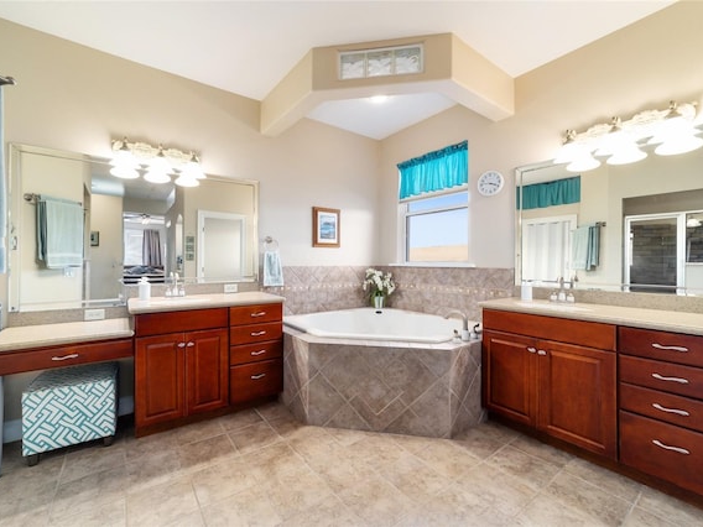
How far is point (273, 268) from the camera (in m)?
3.084
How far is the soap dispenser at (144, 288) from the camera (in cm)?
247.3
